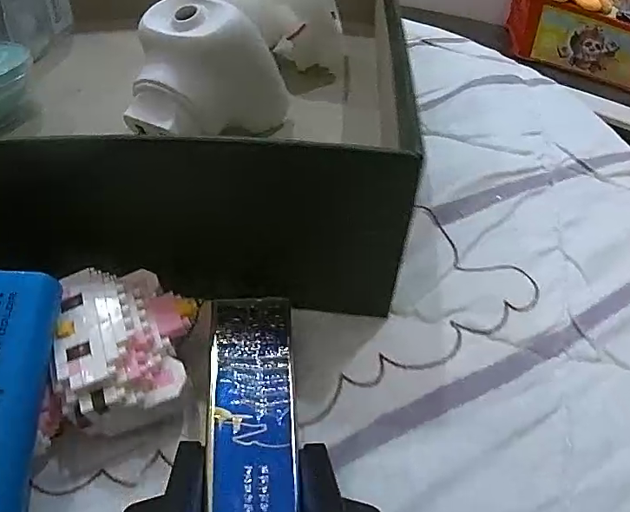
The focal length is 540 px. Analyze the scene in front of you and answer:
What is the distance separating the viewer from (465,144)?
21.5cm

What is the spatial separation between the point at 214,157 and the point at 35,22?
0.232 m

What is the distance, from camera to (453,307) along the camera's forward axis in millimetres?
156

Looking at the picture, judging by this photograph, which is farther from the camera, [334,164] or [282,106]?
[282,106]

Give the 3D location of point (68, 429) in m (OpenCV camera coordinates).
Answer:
(-0.063, 0.044, 0.121)

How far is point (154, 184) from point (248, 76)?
0.077 metres

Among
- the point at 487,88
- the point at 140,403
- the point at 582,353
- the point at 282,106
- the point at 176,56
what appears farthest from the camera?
the point at 487,88

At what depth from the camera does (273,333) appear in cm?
13.3

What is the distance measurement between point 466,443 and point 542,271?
2.81 inches

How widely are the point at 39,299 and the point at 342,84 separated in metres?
0.181

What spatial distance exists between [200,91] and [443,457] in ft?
0.457

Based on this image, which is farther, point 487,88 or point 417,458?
point 487,88

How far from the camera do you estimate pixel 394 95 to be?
17.1cm

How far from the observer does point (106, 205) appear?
0.421ft

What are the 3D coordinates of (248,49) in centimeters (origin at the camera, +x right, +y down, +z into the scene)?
(-2.1, -7.3, 17.6)

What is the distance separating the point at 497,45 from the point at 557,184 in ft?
3.396

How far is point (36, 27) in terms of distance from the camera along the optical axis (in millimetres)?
263

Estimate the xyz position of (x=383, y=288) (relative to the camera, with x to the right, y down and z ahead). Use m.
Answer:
(0.019, 0.009, 0.144)

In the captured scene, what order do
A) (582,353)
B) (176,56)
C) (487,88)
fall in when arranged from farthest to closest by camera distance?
(487,88), (176,56), (582,353)

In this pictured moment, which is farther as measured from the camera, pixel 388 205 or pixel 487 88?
pixel 487 88

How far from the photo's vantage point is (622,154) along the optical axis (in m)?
0.229

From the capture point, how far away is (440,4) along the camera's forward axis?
3.932ft

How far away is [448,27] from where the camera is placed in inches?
44.56
